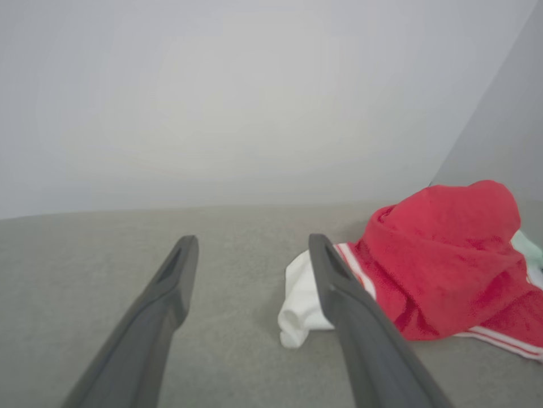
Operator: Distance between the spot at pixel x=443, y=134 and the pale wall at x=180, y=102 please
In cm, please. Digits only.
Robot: 57.1
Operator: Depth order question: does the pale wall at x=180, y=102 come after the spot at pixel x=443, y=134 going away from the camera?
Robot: No
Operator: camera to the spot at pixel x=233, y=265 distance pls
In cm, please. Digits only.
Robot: 29.0
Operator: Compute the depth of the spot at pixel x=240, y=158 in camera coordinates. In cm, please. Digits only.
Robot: 52.2
